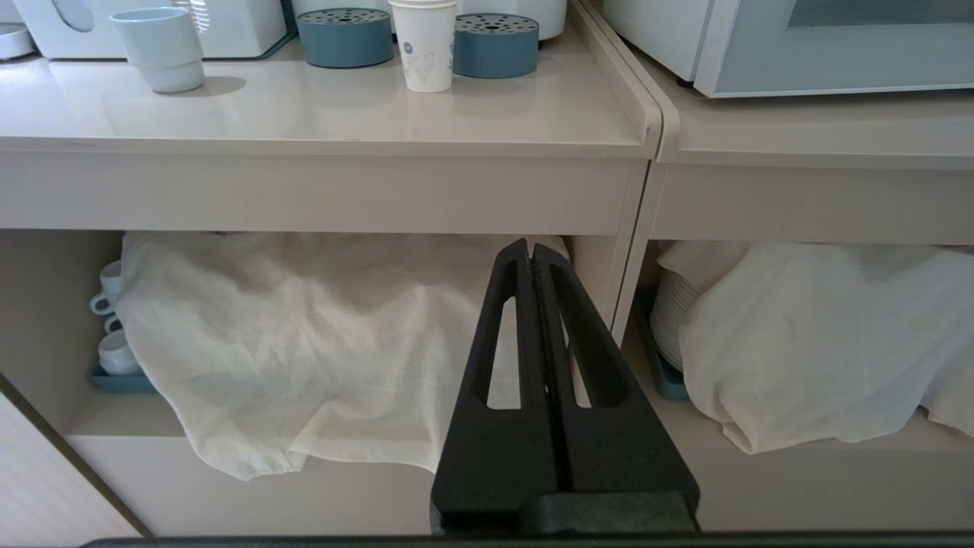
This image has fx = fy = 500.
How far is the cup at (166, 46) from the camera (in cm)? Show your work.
Real size ≈ 7.3 cm
Opposite edges: (128, 59), (197, 37)
Apparent size = √((197 − 128)² + (59 − 37)²) = 72 px
Depth = focal length × real size / apparent size = 500 × 7.3 / 72 = 50.7 cm
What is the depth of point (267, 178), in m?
0.479
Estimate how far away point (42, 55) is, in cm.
66.0
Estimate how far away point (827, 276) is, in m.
0.681
